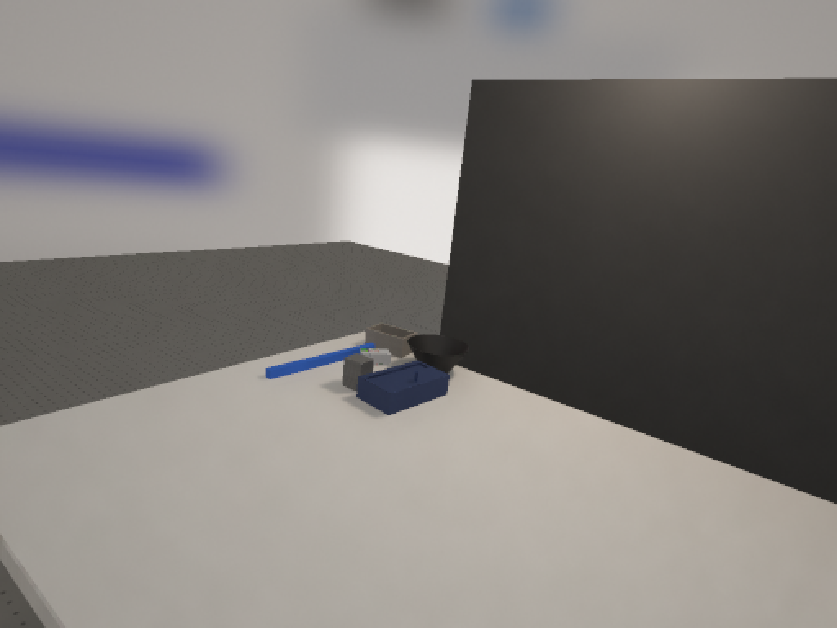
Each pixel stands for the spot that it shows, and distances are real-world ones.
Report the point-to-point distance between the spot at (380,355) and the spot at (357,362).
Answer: 5 inches.
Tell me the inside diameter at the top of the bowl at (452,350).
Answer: 4 inches.
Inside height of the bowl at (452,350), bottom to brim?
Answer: 2 inches.
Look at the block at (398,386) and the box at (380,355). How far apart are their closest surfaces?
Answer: 3 inches.
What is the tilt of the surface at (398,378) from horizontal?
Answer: 3 deg.
